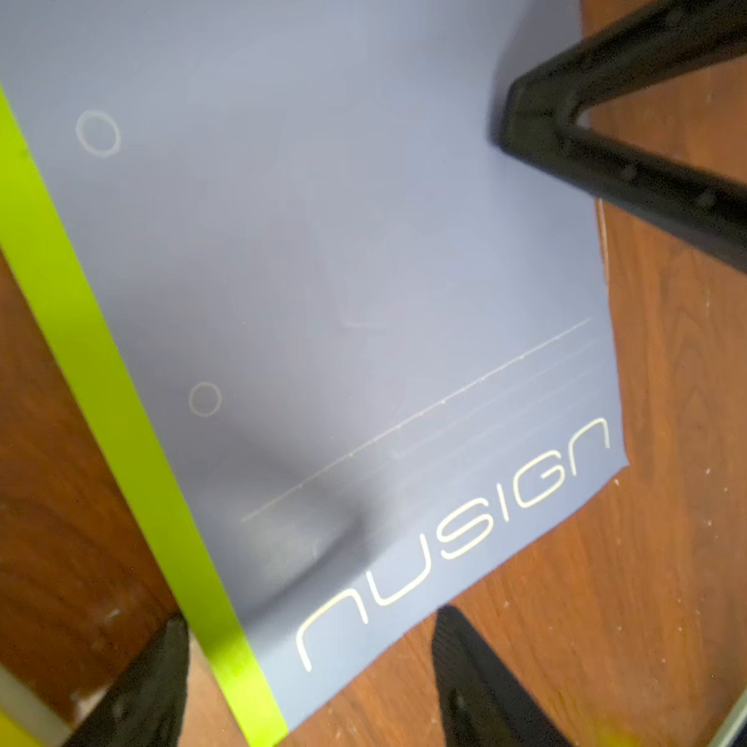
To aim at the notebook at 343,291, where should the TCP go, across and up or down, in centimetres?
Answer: right by 0.6 cm, up by 6.1 cm
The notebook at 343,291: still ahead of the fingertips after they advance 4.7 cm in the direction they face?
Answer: no
